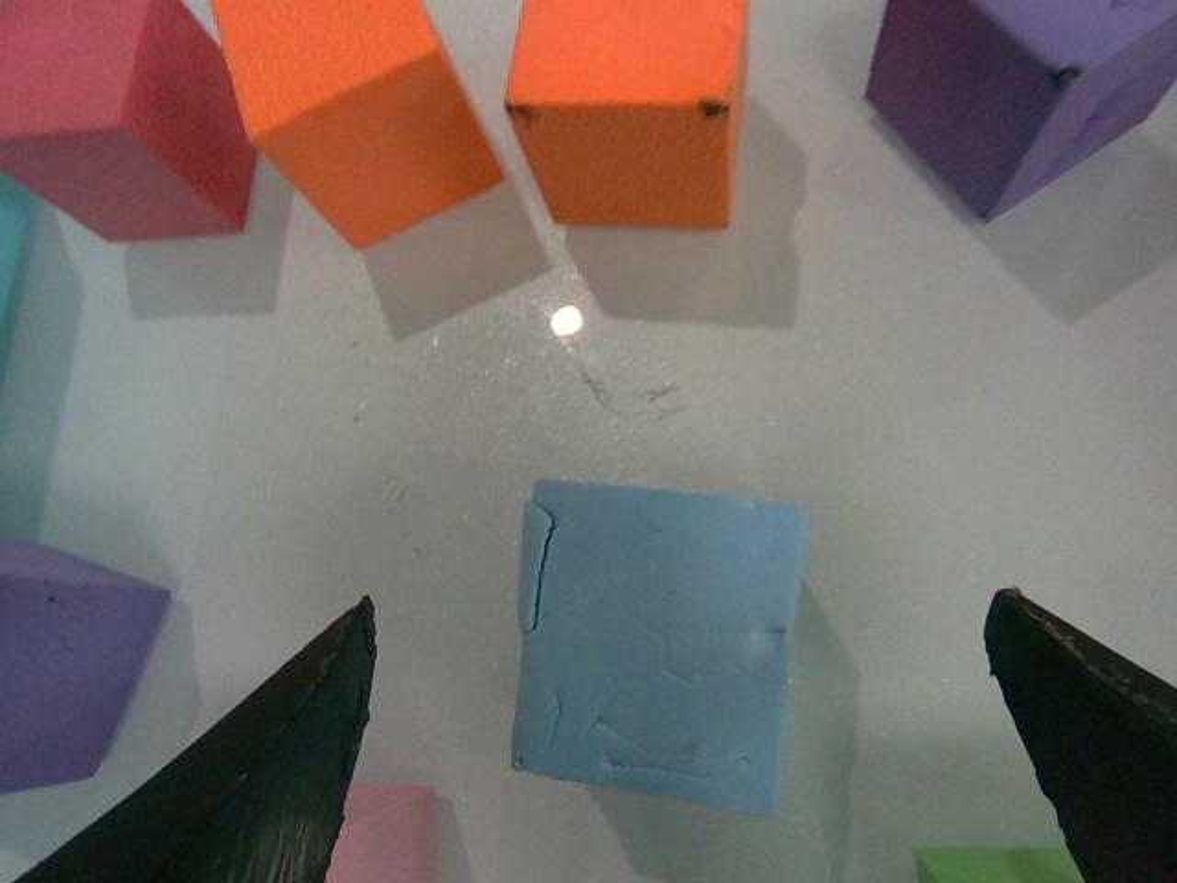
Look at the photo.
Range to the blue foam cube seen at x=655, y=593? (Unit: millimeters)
~146 mm
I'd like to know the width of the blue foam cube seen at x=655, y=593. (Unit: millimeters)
~52 mm
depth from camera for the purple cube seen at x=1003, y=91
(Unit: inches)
~7.3 in
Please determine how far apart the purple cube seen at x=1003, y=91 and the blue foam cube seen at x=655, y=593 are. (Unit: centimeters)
~15.7 cm
